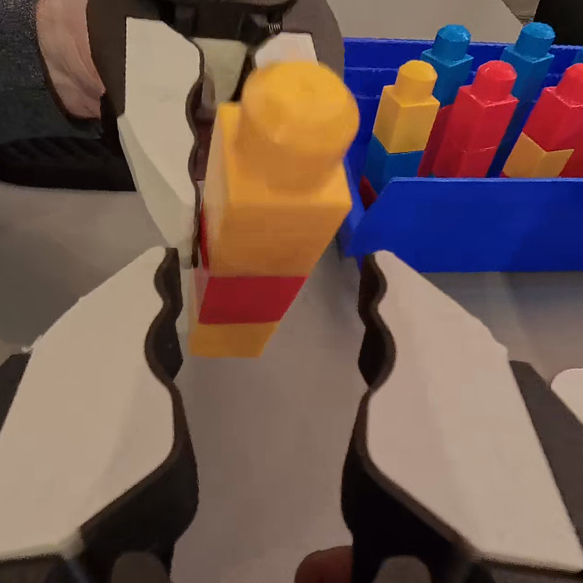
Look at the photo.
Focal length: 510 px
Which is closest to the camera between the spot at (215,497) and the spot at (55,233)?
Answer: spot at (215,497)
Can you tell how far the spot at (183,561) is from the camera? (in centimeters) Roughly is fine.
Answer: 26
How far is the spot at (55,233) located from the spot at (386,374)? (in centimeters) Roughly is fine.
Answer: 39
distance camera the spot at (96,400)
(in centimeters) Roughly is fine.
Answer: 8
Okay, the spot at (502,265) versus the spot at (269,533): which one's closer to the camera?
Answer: spot at (269,533)
